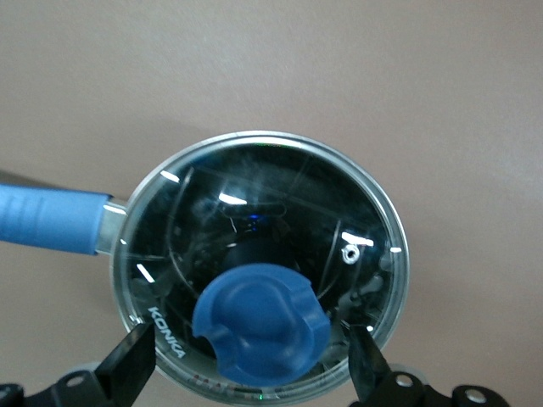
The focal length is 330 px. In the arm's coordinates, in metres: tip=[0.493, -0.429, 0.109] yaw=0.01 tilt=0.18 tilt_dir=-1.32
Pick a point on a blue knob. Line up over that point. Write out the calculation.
Blue knob: pixel (260, 322)
Spot straight below the gripper: (253, 331)
Error right in the picture ≈ 0.004 m
Error up in the picture ≈ 0.015 m
Picture right, in the arm's axes = (cos(yaw), sin(yaw)) = (cos(0.01), sin(0.01)) = (1.000, 0.010)
Picture up, in the arm's axes = (-sin(yaw), cos(yaw)) = (-0.010, 1.000)
Move = error right × picture right + error up × picture up = 0.004 × (1.000, 0.010) + 0.015 × (-0.010, 1.000) = (0.004, 0.015) m
Goal = tip + move = (0.493, -0.429) + (0.004, 0.015) = (0.497, -0.414) m
Distance to move = √(0.004² + 0.015²) = 0.016 m
Lined up before the move (within 0.02 m)? 0.016 < 0.02, so yes
